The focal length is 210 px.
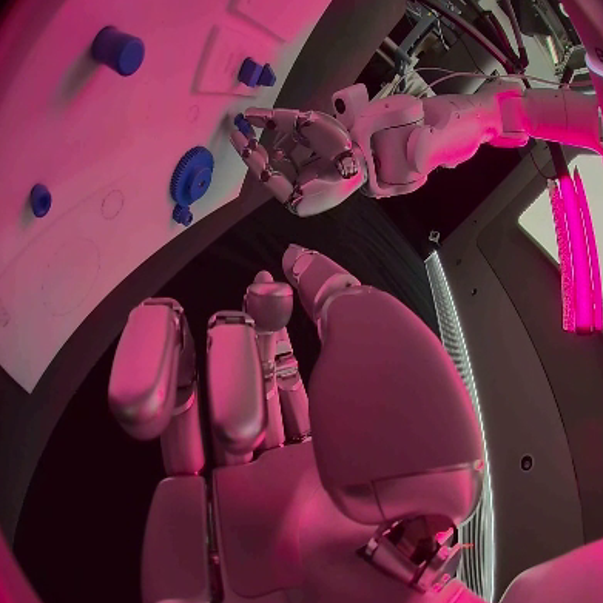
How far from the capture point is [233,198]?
37.1cm

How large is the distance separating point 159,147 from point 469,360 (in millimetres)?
2154

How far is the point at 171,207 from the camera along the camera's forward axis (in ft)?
0.712

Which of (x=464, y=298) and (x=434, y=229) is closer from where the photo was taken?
(x=464, y=298)

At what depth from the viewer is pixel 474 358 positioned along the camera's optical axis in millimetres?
1408

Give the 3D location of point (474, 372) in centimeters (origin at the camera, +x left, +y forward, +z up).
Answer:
(-148.7, 135.8, -47.2)

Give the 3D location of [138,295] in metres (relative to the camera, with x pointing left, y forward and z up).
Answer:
(0.229, 0.241, 0.011)

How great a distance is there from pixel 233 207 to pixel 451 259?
267.6 cm

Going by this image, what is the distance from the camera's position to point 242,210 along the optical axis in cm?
46.4

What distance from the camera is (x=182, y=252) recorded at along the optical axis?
31.1cm

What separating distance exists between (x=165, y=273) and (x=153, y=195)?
14.1 cm

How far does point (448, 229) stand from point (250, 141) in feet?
9.816

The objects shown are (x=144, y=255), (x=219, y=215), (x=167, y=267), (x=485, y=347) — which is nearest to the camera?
(x=144, y=255)

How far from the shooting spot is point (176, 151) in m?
0.172

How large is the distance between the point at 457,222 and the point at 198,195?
308.3 centimetres

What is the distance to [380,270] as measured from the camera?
5.241ft

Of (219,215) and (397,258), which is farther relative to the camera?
(397,258)

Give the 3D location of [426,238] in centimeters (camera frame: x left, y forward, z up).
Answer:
(-168.5, 247.2, 71.9)

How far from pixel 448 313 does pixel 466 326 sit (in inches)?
12.12

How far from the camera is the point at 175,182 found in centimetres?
18.9

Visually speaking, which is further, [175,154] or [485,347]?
[485,347]

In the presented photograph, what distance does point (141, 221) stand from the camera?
0.178 m

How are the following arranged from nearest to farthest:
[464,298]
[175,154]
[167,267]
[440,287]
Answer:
[175,154]
[167,267]
[464,298]
[440,287]
